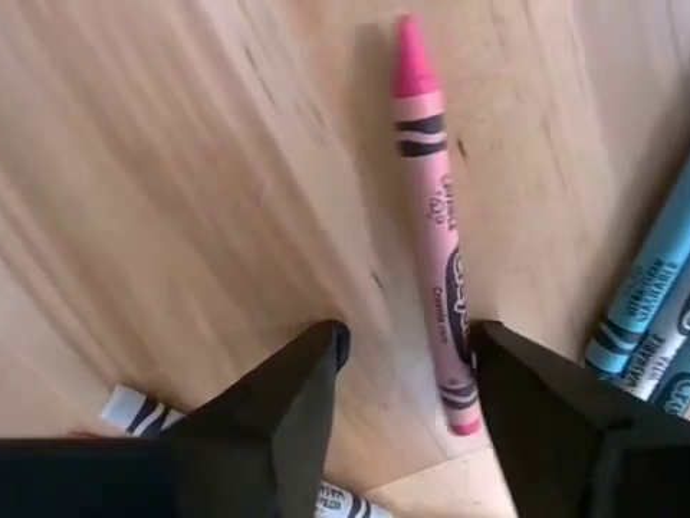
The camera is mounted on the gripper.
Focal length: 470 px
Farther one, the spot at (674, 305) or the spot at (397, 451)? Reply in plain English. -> Between the spot at (674, 305) and the spot at (397, 451), the object deeper in the scene is the spot at (397, 451).
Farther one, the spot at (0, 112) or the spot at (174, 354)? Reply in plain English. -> Between the spot at (0, 112) and the spot at (174, 354), the object deeper in the scene is the spot at (174, 354).
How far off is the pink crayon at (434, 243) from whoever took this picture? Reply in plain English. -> From the lens, the pink crayon at (434, 243) is about 92 millimetres away.
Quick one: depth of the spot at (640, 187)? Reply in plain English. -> The distance between the lens and the spot at (640, 187) is 93 millimetres.
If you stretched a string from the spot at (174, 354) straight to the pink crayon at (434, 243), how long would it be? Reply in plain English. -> Measured in 3D, the distance from the spot at (174, 354) to the pink crayon at (434, 243) is 65 millimetres.
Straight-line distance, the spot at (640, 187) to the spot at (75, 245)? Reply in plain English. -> The distance of the spot at (640, 187) from the spot at (75, 245) is about 117 millimetres.
